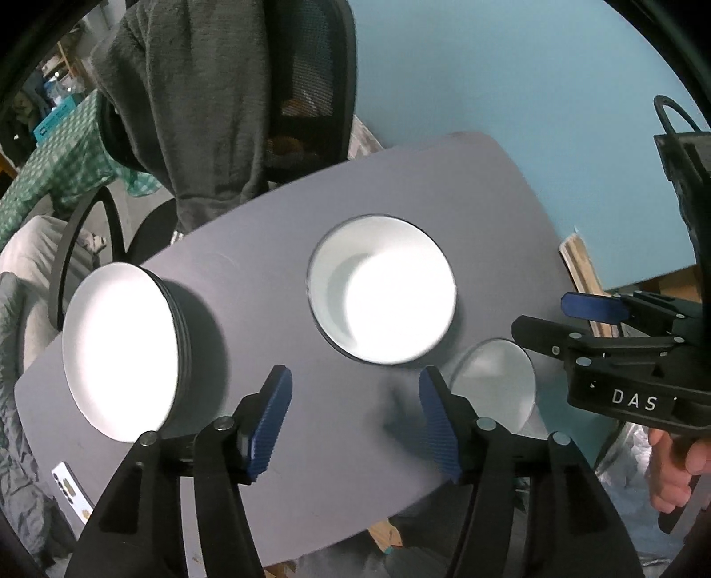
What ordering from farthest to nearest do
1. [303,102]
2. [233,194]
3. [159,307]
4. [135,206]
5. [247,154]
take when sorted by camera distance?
1. [135,206]
2. [233,194]
3. [247,154]
4. [303,102]
5. [159,307]

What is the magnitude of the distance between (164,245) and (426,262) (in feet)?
1.612

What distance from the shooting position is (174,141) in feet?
1.010

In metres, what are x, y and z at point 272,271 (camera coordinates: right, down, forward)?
(-0.078, -0.026, 0.254)

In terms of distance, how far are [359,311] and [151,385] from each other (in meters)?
0.208

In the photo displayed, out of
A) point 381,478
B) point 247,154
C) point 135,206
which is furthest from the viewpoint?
point 135,206

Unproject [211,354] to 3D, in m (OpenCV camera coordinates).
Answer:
(-0.136, 0.053, 0.232)

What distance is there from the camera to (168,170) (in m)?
0.354

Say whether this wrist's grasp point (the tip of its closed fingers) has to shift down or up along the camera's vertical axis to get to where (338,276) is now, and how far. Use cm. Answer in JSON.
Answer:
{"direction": "up", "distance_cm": 5.3}

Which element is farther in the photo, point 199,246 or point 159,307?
point 199,246

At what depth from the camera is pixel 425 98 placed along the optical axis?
0.408 meters

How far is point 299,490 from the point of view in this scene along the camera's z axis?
221mm

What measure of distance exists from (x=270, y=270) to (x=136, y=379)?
0.179 m

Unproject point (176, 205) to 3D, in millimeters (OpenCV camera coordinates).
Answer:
(-362, -192, 449)

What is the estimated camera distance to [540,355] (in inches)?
11.04

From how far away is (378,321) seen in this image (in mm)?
233

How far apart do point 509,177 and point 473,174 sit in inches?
2.81

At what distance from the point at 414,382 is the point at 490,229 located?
0.677 feet

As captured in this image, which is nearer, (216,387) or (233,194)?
(216,387)

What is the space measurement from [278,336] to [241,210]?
13.8 centimetres

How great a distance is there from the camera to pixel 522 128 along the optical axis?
11.10 inches

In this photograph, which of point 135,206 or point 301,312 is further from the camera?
point 135,206

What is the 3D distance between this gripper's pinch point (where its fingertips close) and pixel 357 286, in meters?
0.114

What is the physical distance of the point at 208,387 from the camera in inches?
8.89

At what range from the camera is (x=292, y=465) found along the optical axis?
22.6cm

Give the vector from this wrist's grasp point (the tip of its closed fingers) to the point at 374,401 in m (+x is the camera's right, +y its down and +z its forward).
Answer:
(0.021, 0.063, 0.117)

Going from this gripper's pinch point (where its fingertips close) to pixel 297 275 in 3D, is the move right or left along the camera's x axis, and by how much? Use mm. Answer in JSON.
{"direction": "left", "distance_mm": 53}
